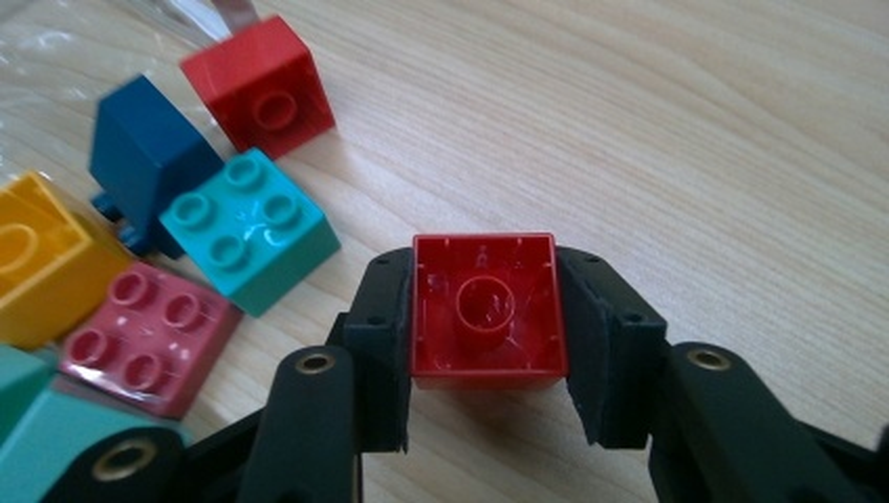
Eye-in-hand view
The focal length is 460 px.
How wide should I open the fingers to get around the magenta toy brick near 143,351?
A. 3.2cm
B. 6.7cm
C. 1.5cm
A. 3.2cm
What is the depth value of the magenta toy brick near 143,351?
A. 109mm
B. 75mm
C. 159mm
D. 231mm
A. 109mm
